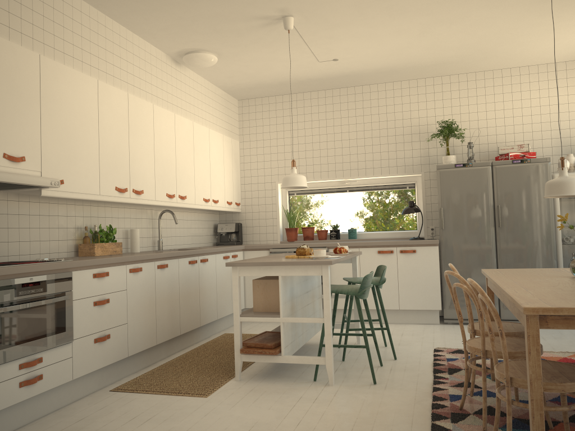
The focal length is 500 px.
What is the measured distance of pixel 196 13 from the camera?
4111mm

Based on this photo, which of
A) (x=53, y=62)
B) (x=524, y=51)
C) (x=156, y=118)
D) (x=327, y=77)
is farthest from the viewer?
(x=327, y=77)

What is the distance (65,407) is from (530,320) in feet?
9.17

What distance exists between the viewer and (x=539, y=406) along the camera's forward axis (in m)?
1.88

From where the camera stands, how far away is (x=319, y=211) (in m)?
6.60

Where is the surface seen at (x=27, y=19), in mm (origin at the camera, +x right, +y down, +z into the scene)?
(-1709, -1267, 3276)

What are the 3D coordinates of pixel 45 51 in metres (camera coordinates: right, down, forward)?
(-1.66, -1.10, 3.41)

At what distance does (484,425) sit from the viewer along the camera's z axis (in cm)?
253

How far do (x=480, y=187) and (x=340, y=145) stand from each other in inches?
71.7

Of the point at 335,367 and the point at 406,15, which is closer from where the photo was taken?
the point at 335,367

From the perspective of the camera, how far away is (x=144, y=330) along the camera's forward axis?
3.98 metres

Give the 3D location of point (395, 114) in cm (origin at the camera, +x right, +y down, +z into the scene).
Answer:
(133, -121, 618)

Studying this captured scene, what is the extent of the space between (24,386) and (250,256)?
11.3 feet

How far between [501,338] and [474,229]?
351cm

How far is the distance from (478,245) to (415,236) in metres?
0.95

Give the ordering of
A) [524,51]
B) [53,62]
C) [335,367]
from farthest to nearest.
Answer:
[524,51], [335,367], [53,62]

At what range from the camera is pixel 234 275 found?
144 inches

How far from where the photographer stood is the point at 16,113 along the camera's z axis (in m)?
3.14

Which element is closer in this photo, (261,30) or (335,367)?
(335,367)

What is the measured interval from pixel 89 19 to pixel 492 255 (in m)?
4.46

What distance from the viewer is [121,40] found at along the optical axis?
427cm

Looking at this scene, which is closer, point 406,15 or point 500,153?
point 406,15

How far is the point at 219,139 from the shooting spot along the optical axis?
20.1 feet
